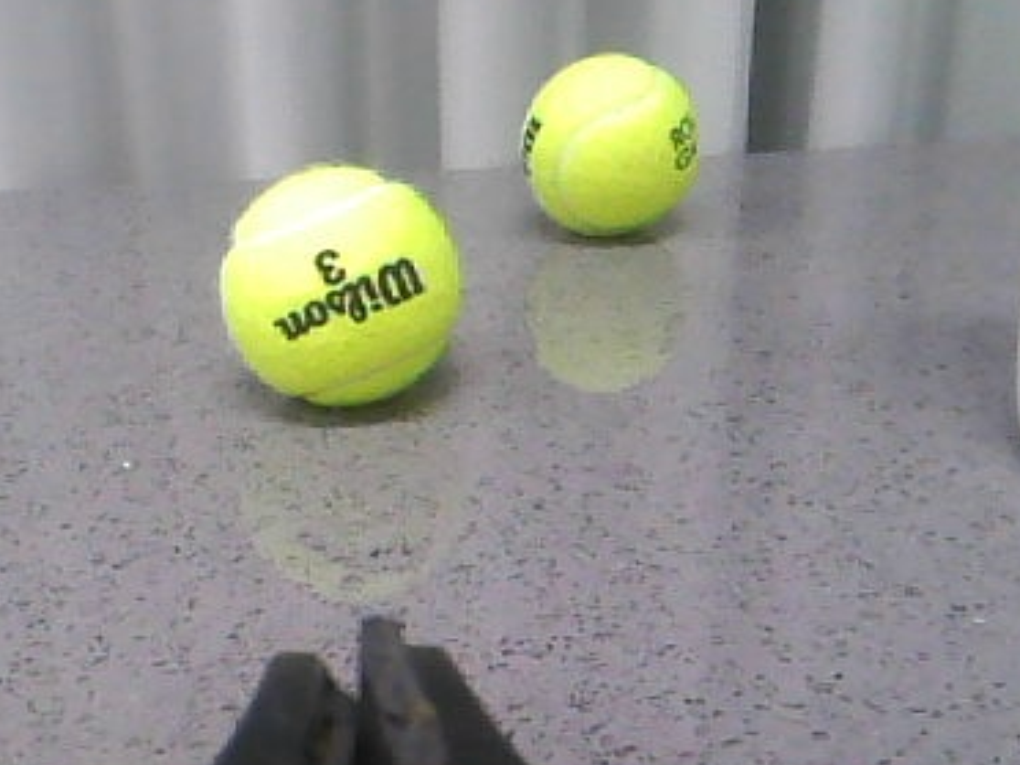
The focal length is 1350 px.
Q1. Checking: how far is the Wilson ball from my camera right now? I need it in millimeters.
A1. approx. 352 mm

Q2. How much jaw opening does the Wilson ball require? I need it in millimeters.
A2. approx. 66 mm

